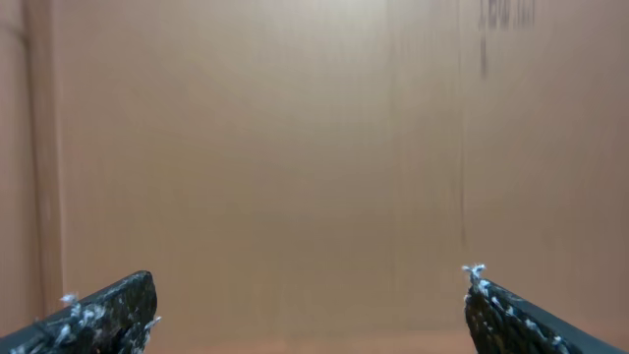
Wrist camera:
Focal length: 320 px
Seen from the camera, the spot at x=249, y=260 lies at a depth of 65 centimeters.
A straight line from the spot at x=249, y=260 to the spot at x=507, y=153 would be 57 centimeters long.
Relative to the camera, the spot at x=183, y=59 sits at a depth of 64 centimeters.
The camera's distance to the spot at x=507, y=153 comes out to 65 centimeters.
